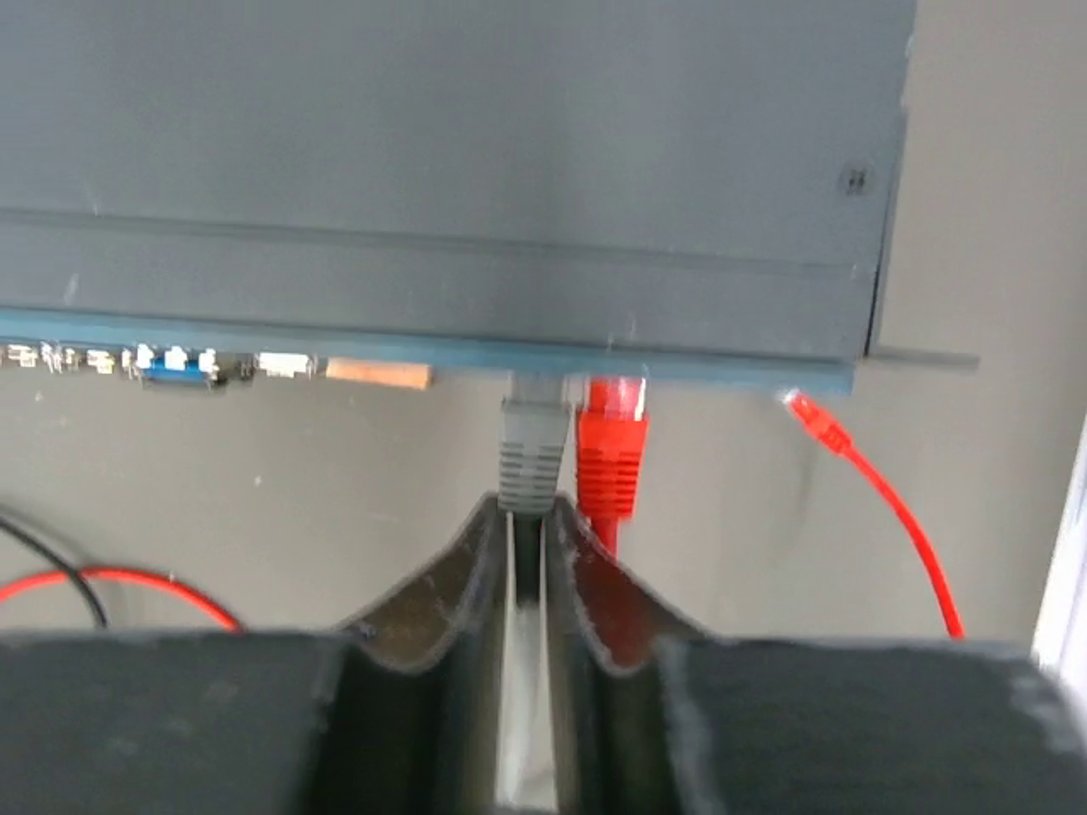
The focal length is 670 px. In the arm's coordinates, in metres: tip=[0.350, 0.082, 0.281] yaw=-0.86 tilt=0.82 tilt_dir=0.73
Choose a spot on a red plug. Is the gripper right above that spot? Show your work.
Red plug: at (612, 445)
Going straight down, the gripper lands at: (526, 503)
Offset right in the image ≈ 0.017 m
Offset up in the image ≈ 0.015 m
Image right, in the arm's axes = (cos(yaw), sin(yaw)) = (cos(-0.86), sin(-0.86)) = (0.652, -0.758)
Image up, in the arm's axes = (-sin(yaw), cos(yaw)) = (0.758, 0.652)
Move = offset right × image right + offset up × image up = 0.017 × (0.652, -0.758) + 0.015 × (0.758, 0.652) = (0.022, -0.003) m
Goal = tip + move = (0.350, 0.082) + (0.022, -0.003) = (0.372, 0.079) m
Length of the move = √(0.022² + (-0.003)²) = 0.022 m
Lined up (within 0.02 m)? 0.022 ≥ 0.02, so no
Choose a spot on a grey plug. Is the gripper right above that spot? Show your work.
Grey plug: at (532, 445)
Going straight down, the gripper lands at: (526, 503)
Offset right in the image ≈ 0.001 m
Offset up in the image ≈ 0.015 m
Image right, in the arm's axes = (cos(yaw), sin(yaw)) = (cos(-0.86), sin(-0.86)) = (0.652, -0.758)
Image up, in the arm's axes = (-sin(yaw), cos(yaw)) = (0.758, 0.652)
Move = offset right × image right + offset up × image up = 0.001 × (0.652, -0.758) + 0.015 × (0.758, 0.652) = (0.012, 0.009) m
Goal = tip + move = (0.350, 0.082) + (0.012, 0.009) = (0.362, 0.091) m
Length of the move = √(0.012² + 0.009²) = 0.015 m
Lined up (within 0.02 m)? 0.015 < 0.02, so yes
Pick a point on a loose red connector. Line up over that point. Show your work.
Loose red connector: at (816, 423)
Going straight down, the gripper lands at: (526, 503)
Offset right in the image ≈ 0.172 m
Offset up in the image ≈ 0.002 m
Image right, in the arm's axes = (cos(yaw), sin(yaw)) = (cos(-0.86), sin(-0.86)) = (0.652, -0.758)
Image up, in the arm's axes = (-sin(yaw), cos(yaw)) = (0.758, 0.652)
Move = offset right × image right + offset up × image up = 0.172 × (0.652, -0.758) + 0.002 × (0.758, 0.652) = (0.114, -0.129) m
Goal = tip + move = (0.350, 0.082) + (0.114, -0.129) = (0.464, -0.047) m
Length of the move = √(0.114² + (-0.129)²) = 0.172 m
Lined up already (within 0.02 m)? 0.172 ≥ 0.02, so no
